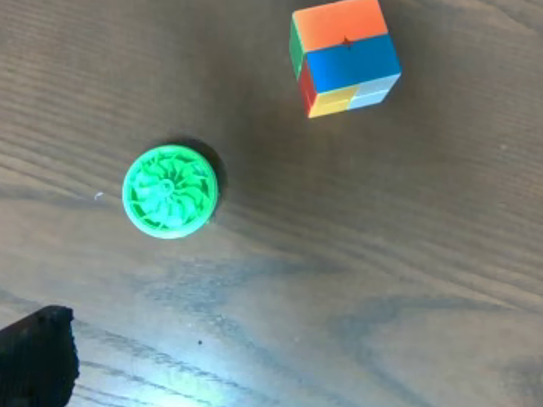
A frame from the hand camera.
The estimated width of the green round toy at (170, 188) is 51 millimeters.
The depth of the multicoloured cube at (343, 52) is 270 millimeters.
